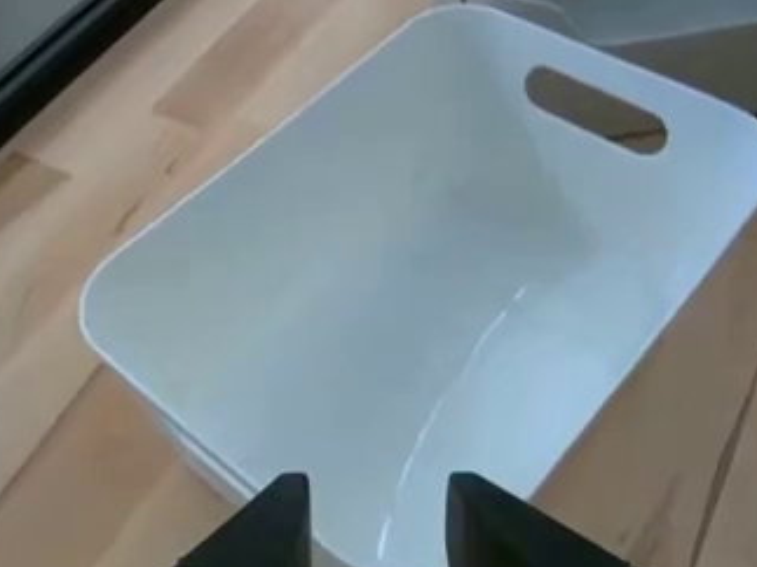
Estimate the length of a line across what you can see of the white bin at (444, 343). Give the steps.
Physical size: about 15.7 cm
Edges: (263, 137), (603, 402)
Size in the image = sqrt((603 - 263)^2 + (402 - 137)^2) = 431 px
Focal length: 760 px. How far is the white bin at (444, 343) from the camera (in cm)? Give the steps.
Depth = focal length * physical size / size in the image = 760 * 15.7 / 431 = 27.7 cm
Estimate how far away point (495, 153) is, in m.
0.300
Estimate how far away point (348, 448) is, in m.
0.284
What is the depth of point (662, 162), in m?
0.254
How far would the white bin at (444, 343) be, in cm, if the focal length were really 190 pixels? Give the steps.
Depth = focal length * physical size / size in the image = 190 * 15.7 / 431 = 6.9 cm
